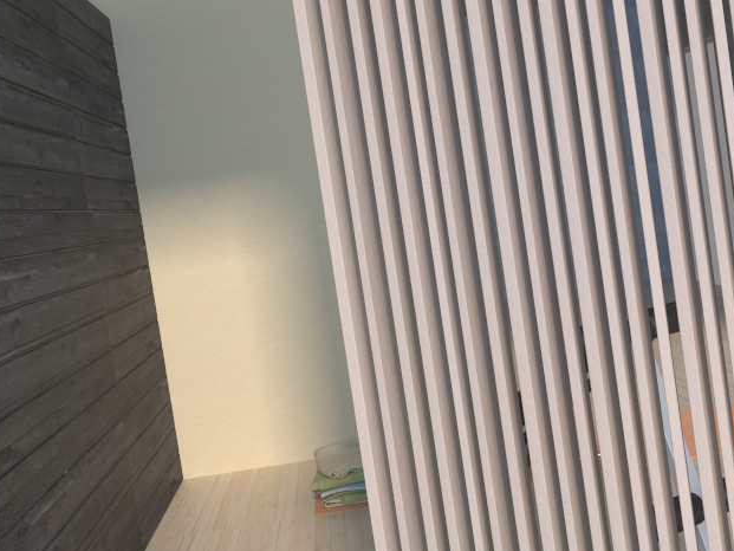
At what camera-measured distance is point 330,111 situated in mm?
1301

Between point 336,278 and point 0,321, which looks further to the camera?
point 0,321

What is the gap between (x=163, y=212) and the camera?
4.79 m

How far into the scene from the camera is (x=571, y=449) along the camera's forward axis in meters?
1.35

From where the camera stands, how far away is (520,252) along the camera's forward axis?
1.32 metres

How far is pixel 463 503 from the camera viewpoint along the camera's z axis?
53.0 inches

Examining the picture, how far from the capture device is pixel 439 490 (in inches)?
53.3

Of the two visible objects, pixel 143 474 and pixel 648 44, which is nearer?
pixel 648 44

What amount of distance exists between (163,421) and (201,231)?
2.89ft

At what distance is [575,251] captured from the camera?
1307 mm

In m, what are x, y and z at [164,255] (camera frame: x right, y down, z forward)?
(-0.93, -0.09, 4.80)

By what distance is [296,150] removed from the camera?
4795 mm

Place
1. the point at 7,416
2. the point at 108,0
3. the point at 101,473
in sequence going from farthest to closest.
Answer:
the point at 108,0, the point at 101,473, the point at 7,416

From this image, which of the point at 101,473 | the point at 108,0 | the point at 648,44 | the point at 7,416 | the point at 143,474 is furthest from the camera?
the point at 108,0

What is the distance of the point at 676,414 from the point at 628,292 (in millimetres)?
164

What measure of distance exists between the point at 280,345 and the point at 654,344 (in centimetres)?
282

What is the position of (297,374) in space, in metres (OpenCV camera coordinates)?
(-0.32, 0.46, 4.86)

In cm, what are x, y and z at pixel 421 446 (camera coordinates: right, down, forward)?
(7, 21, 131)

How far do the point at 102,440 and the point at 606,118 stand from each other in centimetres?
257

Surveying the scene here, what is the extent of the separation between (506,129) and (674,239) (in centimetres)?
25

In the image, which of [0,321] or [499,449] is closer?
[499,449]

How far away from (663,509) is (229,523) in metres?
2.94

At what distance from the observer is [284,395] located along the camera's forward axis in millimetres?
4863
